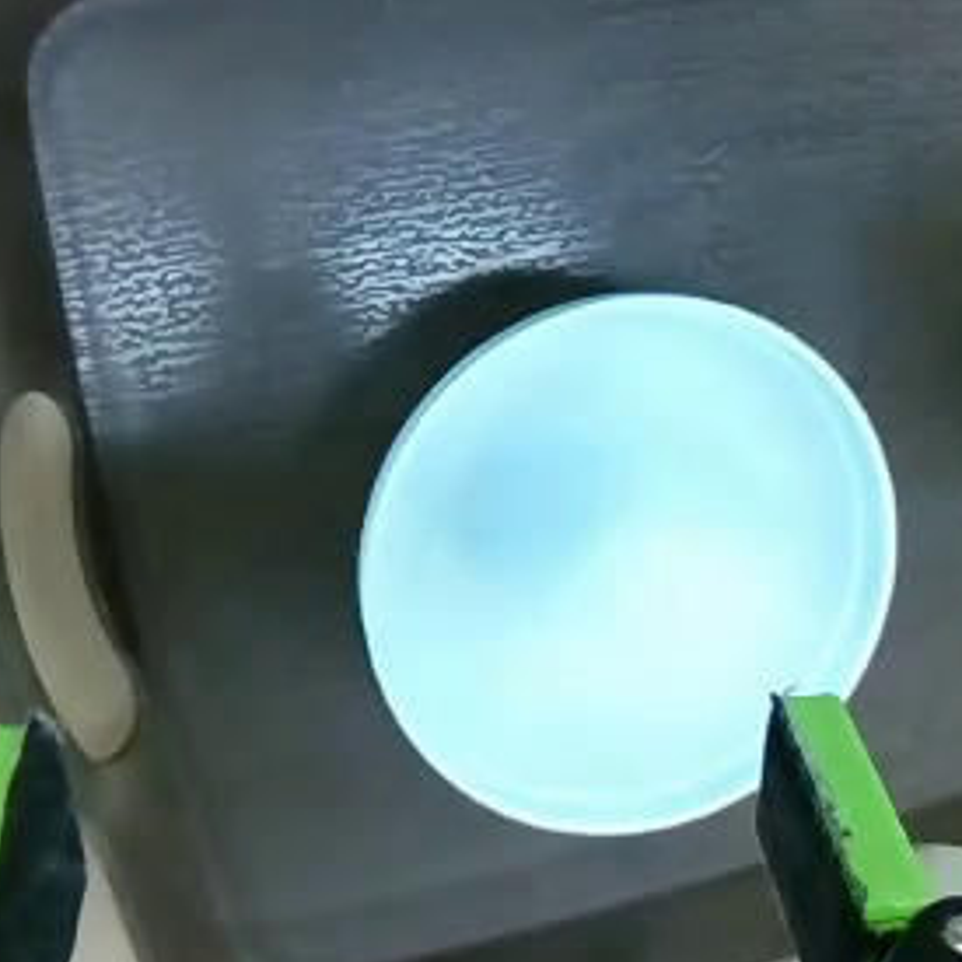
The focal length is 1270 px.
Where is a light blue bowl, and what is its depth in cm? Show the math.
Position in the image: (627, 536)
Edge pixels: (425, 757), (820, 361)
Apparent span = sqrt((820 - 425)^2 + (757 - 361)^2) = 559 px
True span: about 11.1 cm
Depth = focal length * true span / apparent span = 1270 * 11.1 / 559 = 25.2 cm
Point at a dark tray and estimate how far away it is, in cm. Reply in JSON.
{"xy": [295, 117], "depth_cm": 27.4}
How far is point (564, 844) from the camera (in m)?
0.317
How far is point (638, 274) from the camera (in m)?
0.296
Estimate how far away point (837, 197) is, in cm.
30.6
